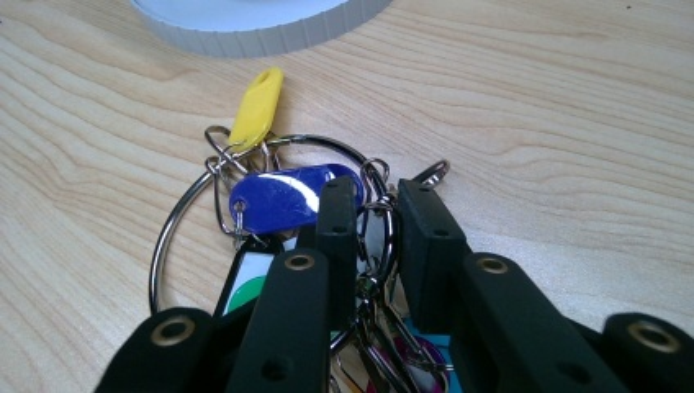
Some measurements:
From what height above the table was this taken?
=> 12.0 cm
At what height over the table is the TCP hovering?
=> 1.6 cm
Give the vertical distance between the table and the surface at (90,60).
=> 0.0 cm
